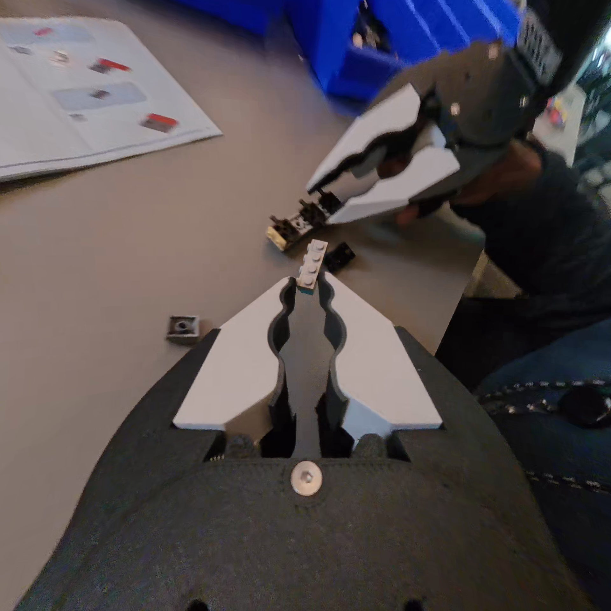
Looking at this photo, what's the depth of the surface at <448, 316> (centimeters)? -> 24.4
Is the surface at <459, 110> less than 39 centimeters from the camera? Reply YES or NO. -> YES
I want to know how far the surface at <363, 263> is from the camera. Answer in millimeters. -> 225
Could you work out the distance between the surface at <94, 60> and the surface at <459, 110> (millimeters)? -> 269
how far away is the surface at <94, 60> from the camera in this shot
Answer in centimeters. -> 19.2
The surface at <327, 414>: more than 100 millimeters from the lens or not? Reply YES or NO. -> YES
